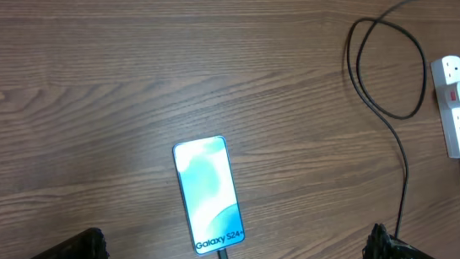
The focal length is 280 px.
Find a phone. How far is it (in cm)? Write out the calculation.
Location: (201, 154)
Endpoints: (197, 140), (220, 248)
Span in pixels = √((220 − 197)² + (248 − 140)²) = 110 px
Real span ≈ 15.7 cm
Distance = focal length × real span / span in pixels = 280 × 15.7 / 110 = 40.0 cm
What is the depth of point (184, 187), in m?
0.379
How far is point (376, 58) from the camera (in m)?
0.518
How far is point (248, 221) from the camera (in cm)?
41.5
